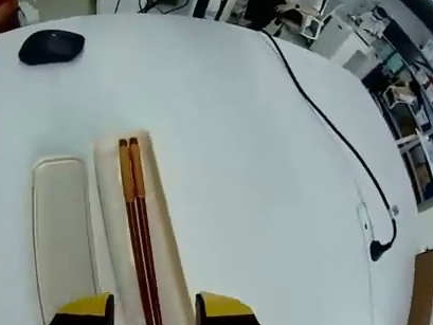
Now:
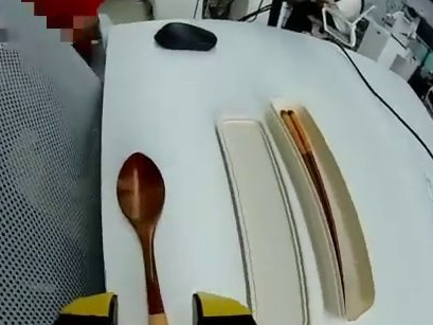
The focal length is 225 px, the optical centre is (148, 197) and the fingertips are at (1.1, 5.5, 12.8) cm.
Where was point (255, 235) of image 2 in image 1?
[52, 295]
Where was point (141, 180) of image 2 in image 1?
out of view
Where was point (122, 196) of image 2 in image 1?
out of view
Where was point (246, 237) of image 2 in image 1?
[42, 300]
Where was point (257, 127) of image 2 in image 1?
[79, 168]
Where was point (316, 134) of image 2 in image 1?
[155, 170]
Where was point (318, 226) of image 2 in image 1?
[127, 289]
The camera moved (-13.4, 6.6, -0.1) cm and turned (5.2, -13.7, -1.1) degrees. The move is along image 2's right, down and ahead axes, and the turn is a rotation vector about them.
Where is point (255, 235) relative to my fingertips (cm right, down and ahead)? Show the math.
Match in image 1: (52, 295)
Lens distortion: too large to triangulate
Depth ≈ 17.3 cm
Right of the camera ≈ 9.1 cm
Down from the camera ≈ 3.3 cm
From the fingertips = (right, down, depth) - fingertips = (9.1, 3.3, 17.3) - (1.1, 5.5, 12.8) = (8.0, -2.2, 4.5) cm
Between the fingers? no
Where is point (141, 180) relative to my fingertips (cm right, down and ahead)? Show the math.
Match in image 1: out of view, so can't triangulate
Depth ≈ 18.6 cm
Right of the camera = (x - centre x) * depth / focal length = (141 - 148) * 18.6 / 225 = -0.6 cm
Down from the camera = (y - centre y) * depth / focal length = (180 - 197) * 18.6 / 225 = -1.4 cm
From the fingertips = (right, down, depth) - fingertips = (-0.6, -1.4, 18.6) - (1.1, 5.5, 12.8) = (-1.7, -6.9, 5.8) cm
Between the fingers? no
